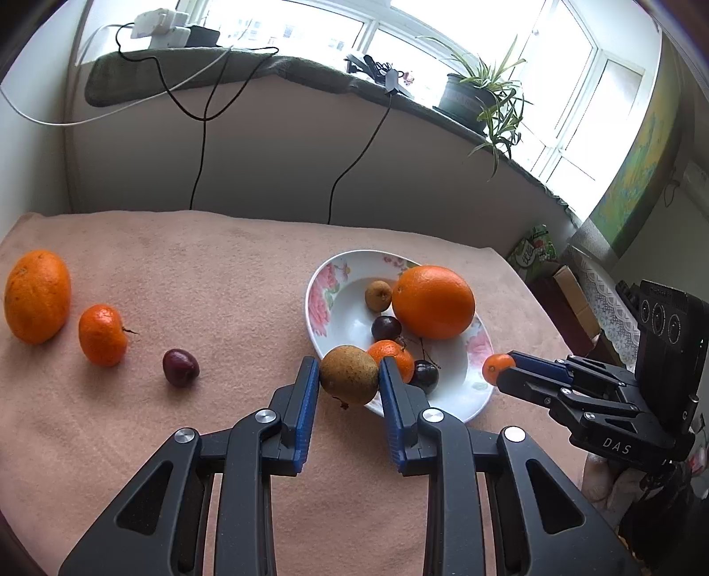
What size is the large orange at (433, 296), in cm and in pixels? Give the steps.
Physical size ≈ 6.2 cm
Edges: (433, 266), (433, 339)
Size in the image = 339 − 266 = 73 px
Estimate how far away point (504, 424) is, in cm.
20.4
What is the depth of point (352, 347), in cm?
12.5
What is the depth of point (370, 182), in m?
0.46
